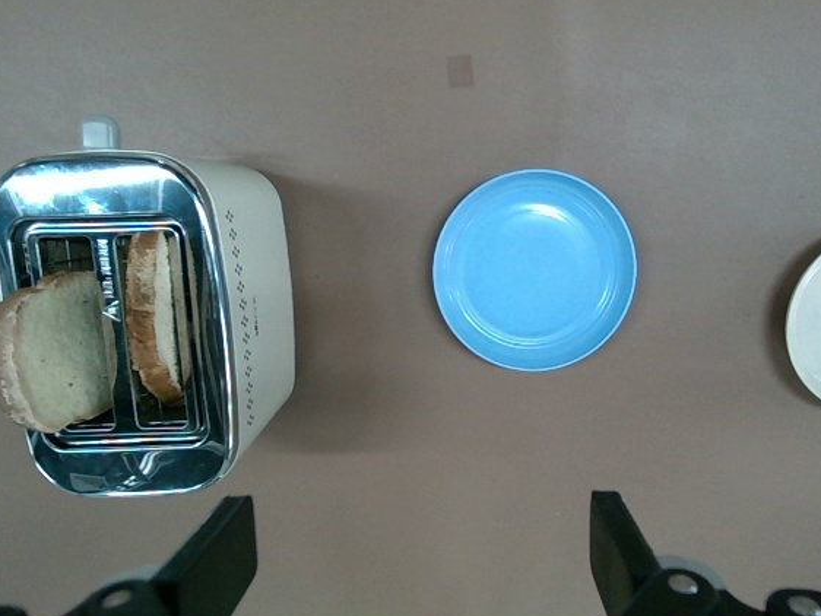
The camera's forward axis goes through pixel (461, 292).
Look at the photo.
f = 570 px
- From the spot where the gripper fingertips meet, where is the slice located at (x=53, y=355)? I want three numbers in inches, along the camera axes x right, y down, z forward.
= (-10.2, -0.8, 8.1)
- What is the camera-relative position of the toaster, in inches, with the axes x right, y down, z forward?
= (-10.3, -2.1, 14.7)
